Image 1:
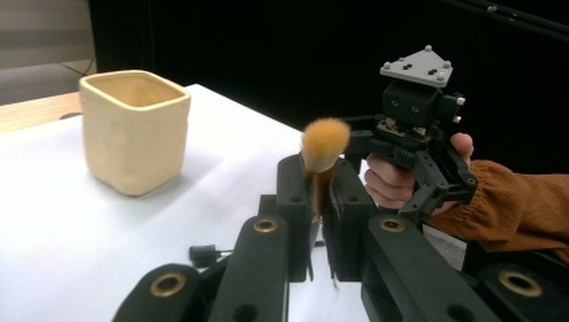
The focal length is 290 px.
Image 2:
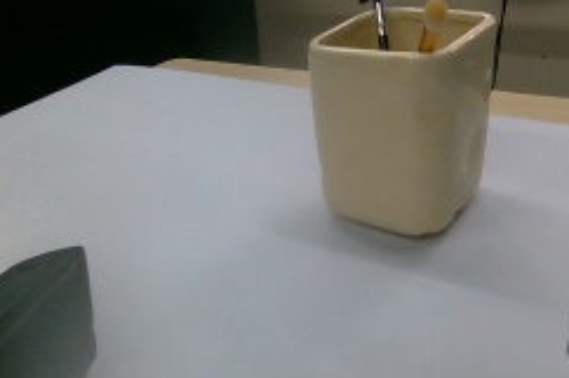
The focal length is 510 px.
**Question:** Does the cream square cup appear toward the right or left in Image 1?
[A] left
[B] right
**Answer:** [A] left

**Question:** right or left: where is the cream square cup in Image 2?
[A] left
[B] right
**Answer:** [B] right

